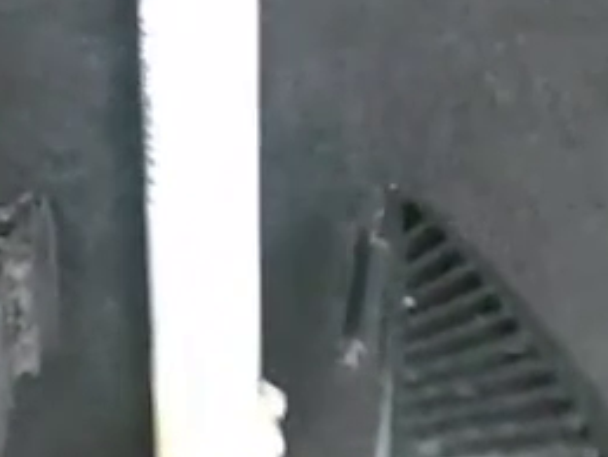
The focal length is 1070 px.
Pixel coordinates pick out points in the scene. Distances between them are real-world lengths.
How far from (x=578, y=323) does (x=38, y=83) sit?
0.081m

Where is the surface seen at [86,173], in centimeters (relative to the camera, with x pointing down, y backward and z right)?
(-0.6, -12.6, -2.6)

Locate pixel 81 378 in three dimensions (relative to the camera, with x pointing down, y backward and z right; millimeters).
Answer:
(19, -135, -28)

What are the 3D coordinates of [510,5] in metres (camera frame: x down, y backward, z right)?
(-0.028, -0.136, 0.026)

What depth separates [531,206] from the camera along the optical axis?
0.147 metres

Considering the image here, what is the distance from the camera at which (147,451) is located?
5.60 inches

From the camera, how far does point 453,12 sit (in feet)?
0.440

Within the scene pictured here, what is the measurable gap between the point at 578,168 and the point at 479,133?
0.60 inches

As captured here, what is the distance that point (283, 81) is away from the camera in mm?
132

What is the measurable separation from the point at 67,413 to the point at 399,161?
5.3 cm

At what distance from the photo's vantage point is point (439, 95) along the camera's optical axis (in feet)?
0.452

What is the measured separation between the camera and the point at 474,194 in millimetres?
144

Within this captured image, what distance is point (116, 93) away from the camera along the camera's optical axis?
12.5 centimetres

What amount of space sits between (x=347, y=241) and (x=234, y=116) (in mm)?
29

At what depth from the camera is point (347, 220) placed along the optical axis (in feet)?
0.463

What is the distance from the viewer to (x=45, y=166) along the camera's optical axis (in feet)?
0.406
